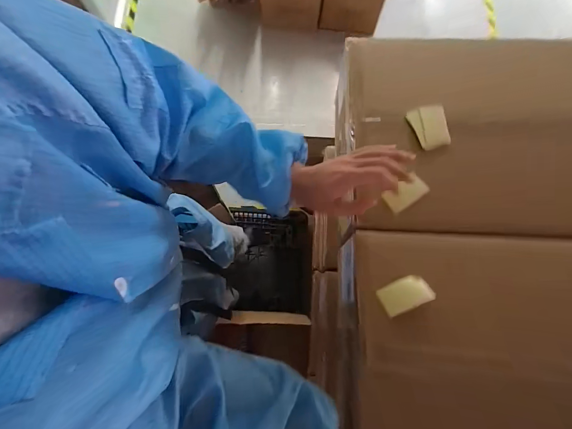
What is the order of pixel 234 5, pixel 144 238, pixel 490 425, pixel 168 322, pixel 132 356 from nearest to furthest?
1. pixel 132 356
2. pixel 144 238
3. pixel 168 322
4. pixel 490 425
5. pixel 234 5

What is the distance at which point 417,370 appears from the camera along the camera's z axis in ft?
1.999

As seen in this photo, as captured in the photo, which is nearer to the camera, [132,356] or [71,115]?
[71,115]

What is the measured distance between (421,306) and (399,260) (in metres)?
0.068

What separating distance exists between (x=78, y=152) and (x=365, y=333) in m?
0.393

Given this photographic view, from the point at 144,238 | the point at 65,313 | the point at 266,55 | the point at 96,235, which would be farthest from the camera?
the point at 266,55

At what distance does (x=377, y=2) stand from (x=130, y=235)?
231.3 cm

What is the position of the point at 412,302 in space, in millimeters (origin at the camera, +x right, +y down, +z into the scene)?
(175, 122, 394)

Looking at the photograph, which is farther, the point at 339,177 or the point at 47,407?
the point at 339,177

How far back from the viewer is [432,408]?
1.760ft

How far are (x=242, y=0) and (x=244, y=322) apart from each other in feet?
6.805

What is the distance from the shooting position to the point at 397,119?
492 mm

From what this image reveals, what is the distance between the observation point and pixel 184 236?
541mm

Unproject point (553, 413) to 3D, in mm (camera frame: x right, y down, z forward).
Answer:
(469, 351, 500)

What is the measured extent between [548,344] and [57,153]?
1.924 feet

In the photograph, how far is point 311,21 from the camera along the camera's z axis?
2.017 m

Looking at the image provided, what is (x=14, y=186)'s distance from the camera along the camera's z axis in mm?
168

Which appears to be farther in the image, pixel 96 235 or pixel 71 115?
pixel 96 235

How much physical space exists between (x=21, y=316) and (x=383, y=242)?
0.411 metres

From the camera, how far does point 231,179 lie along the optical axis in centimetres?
41.4

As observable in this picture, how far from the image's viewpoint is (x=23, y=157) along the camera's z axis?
0.171m

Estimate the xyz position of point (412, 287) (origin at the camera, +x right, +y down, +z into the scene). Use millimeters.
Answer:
(179, 104, 403)

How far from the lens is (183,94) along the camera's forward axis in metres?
0.364
